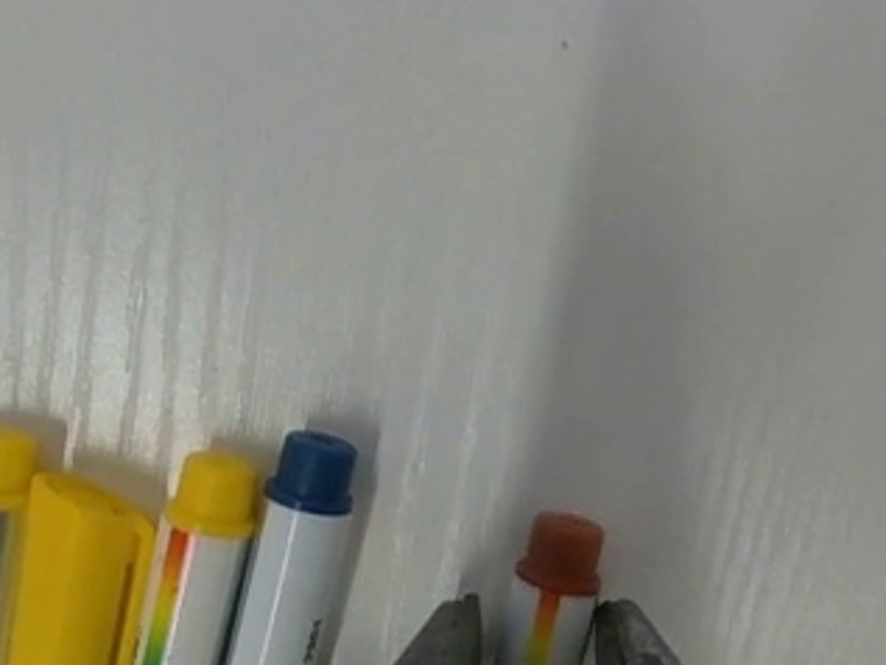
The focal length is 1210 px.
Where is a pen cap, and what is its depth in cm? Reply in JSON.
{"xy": [82, 526], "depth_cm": 14.1}
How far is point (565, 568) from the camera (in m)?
0.148
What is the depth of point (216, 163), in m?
0.140
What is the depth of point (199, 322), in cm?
14.4
